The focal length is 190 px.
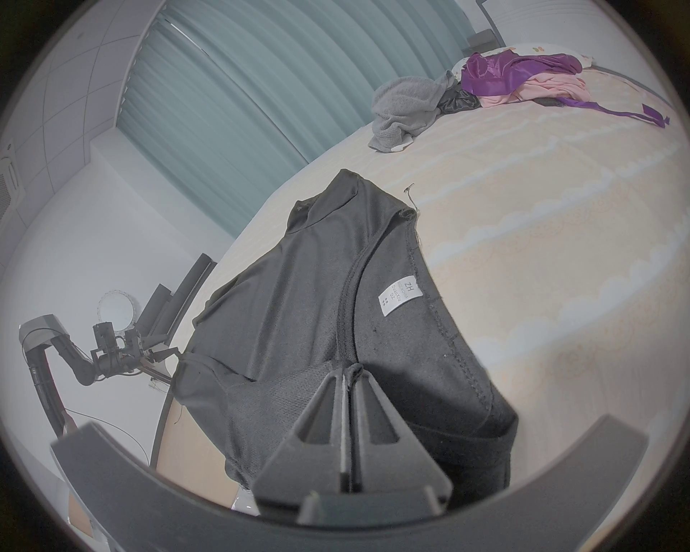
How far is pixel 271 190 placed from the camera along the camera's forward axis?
1.798 metres

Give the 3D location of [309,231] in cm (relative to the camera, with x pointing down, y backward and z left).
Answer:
(-7.2, -29.7, 5.7)

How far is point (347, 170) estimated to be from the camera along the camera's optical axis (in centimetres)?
28.9

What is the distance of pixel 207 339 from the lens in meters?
0.300

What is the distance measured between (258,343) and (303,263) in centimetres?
11.5

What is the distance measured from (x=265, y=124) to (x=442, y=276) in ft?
6.182

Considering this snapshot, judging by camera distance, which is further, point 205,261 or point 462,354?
point 205,261

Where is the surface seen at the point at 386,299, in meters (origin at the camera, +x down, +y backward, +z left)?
(0.017, -0.132, -0.030)

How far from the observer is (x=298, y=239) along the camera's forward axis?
304mm

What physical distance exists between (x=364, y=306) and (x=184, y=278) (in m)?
2.471

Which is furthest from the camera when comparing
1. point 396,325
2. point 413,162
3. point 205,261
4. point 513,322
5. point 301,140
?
point 205,261

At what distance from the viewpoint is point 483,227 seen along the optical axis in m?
0.116

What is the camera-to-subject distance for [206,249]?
6.810 feet

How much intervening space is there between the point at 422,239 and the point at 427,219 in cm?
2.6

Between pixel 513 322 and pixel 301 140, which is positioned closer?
pixel 513 322

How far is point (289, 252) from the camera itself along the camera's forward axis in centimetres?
28.7

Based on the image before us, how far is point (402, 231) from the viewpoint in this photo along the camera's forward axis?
0.165m

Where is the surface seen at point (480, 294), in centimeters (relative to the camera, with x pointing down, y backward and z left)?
(1.1, -9.4, -8.0)

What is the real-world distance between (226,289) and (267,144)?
164.3cm

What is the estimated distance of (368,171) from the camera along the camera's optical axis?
32.4 centimetres

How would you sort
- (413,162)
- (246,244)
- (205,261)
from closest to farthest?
(413,162)
(246,244)
(205,261)

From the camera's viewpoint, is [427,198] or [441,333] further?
[427,198]

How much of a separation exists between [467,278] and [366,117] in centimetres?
161.2
